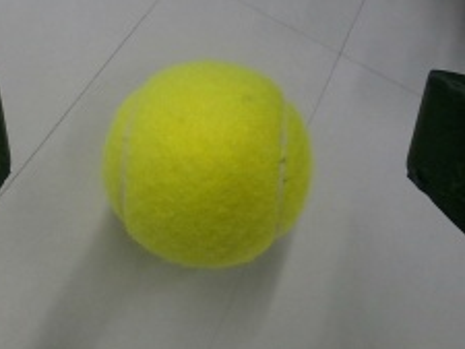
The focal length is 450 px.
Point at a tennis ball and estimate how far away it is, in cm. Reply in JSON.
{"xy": [205, 147], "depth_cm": 11.9}
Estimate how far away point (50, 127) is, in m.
0.18
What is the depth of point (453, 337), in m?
0.17
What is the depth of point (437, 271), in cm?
18.1
